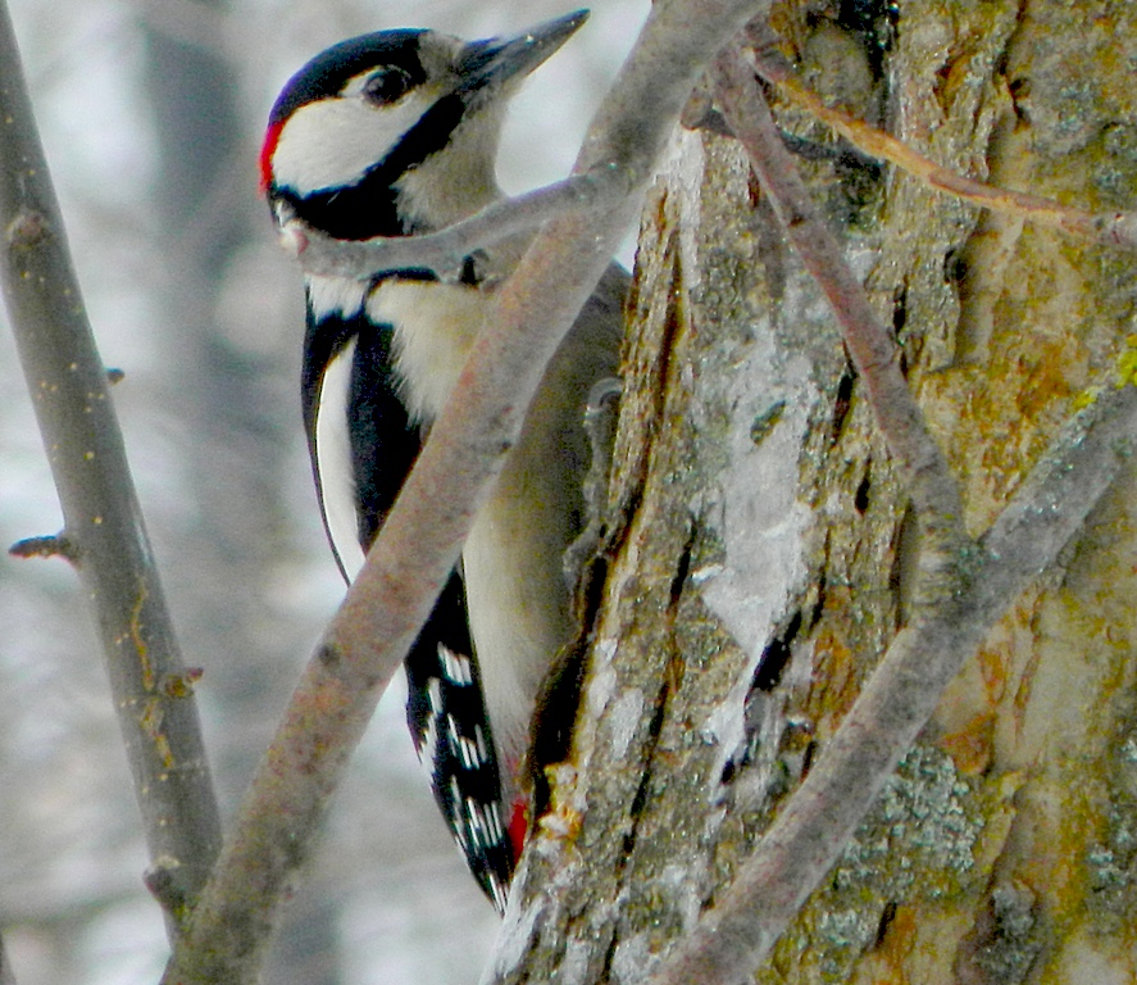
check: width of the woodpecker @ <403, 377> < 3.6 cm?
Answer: No.
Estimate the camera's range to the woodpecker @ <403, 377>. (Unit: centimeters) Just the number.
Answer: 38.5
